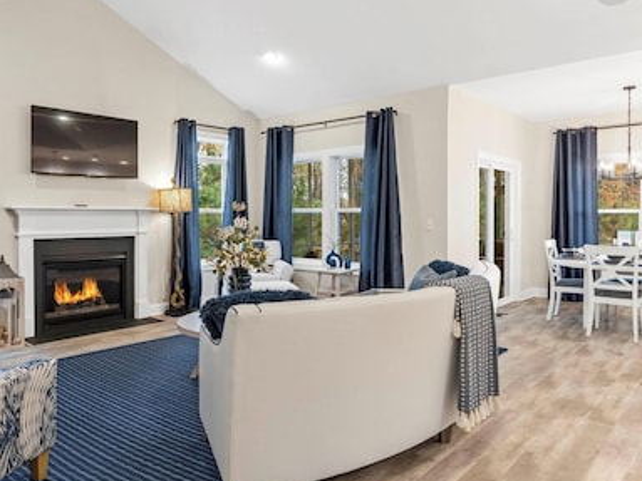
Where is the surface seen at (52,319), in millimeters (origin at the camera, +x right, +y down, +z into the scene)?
(-2726, 796, 5115)

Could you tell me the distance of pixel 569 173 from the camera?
715 centimetres

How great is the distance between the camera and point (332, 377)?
2.15 meters

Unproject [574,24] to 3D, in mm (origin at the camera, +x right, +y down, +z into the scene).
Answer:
(2066, -1778, 4276)

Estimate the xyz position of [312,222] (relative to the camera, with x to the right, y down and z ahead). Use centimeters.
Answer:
(-13, -26, 694)

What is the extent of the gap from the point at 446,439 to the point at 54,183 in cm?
440

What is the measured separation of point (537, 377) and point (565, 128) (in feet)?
15.1

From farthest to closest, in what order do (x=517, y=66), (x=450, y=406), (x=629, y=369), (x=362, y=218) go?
1. (x=362, y=218)
2. (x=517, y=66)
3. (x=629, y=369)
4. (x=450, y=406)

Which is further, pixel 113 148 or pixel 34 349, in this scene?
pixel 113 148

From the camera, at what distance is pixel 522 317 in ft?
19.9

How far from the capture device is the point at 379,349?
7.44 ft

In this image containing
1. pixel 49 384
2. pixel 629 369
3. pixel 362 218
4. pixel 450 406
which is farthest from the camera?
pixel 362 218

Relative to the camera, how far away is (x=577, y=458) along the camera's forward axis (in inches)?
105

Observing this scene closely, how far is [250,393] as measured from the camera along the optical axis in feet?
6.53

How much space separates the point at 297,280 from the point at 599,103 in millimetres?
4285

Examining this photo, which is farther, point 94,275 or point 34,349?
point 94,275

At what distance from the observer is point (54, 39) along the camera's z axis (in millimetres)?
4977

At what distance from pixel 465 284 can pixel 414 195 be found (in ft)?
10.1

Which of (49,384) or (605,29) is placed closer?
(49,384)

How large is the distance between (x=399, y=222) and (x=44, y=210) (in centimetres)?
367

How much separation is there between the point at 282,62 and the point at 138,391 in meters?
3.79

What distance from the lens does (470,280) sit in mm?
2783

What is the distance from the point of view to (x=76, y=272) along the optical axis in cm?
530
